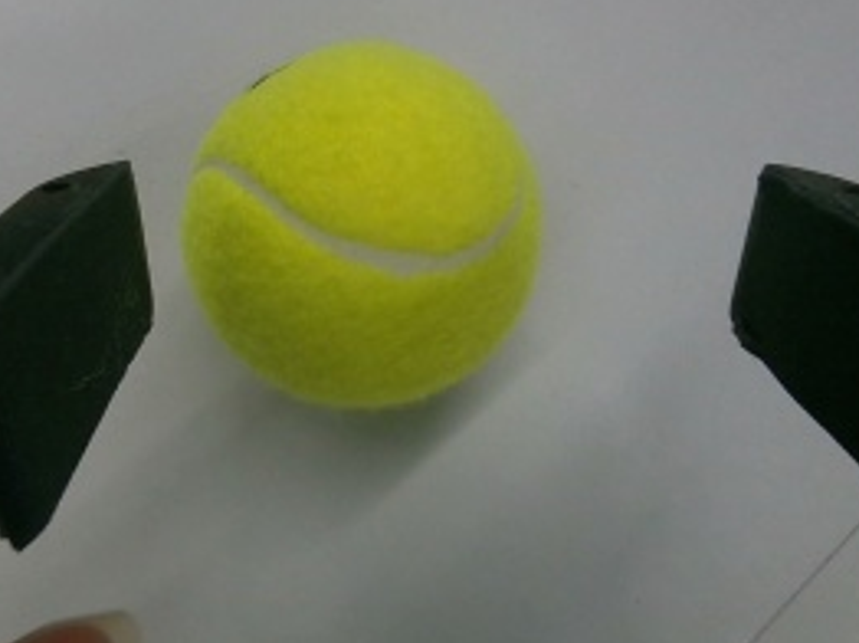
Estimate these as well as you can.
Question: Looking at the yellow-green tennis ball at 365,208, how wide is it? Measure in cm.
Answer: Something like 5.9 centimeters.

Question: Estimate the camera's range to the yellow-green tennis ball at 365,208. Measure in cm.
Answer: Close to 10.5 centimeters.

